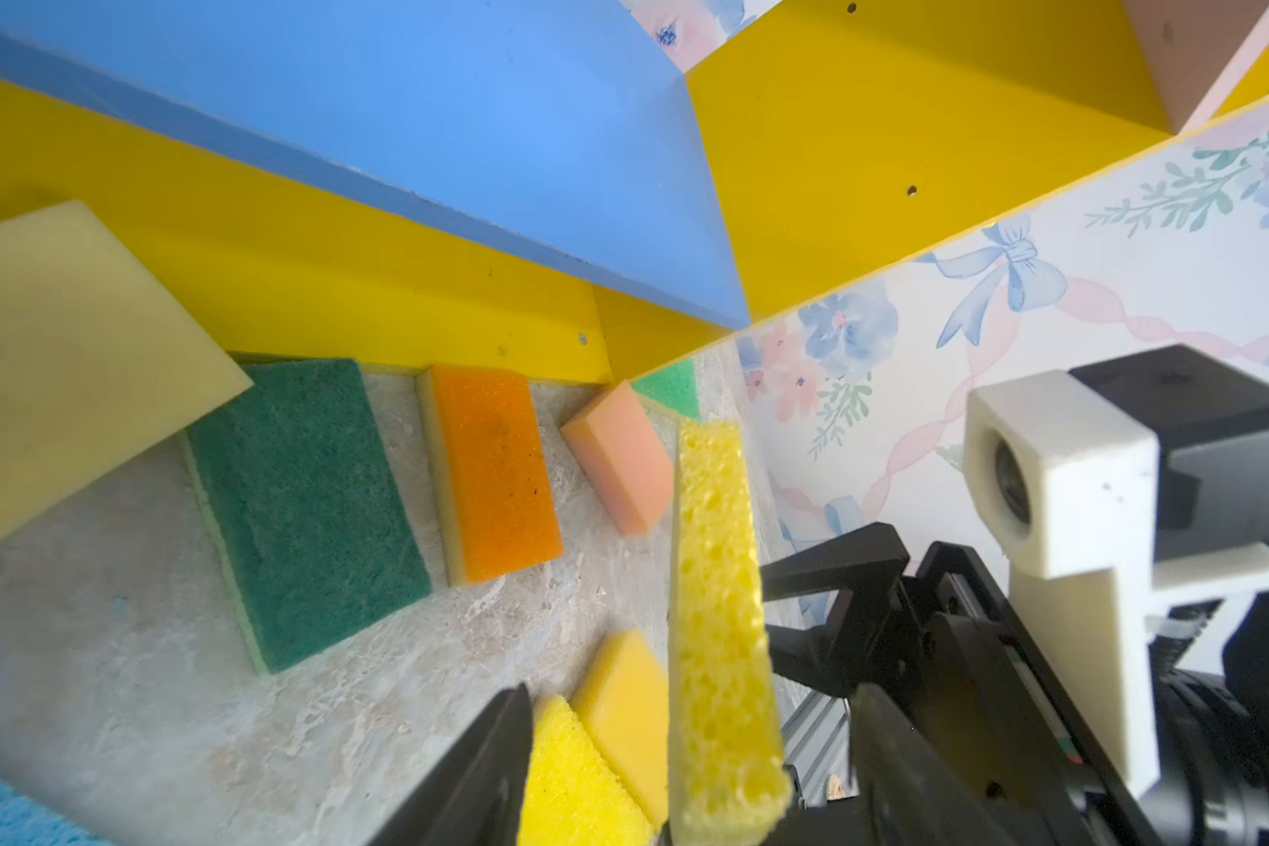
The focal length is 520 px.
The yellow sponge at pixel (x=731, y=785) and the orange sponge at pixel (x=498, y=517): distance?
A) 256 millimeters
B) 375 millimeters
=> A
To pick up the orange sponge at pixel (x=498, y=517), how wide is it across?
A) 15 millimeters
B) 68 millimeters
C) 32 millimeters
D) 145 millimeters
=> B
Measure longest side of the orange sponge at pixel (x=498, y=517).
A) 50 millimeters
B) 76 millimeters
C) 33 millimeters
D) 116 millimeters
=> D
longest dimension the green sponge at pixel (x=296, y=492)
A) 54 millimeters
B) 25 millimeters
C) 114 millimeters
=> C
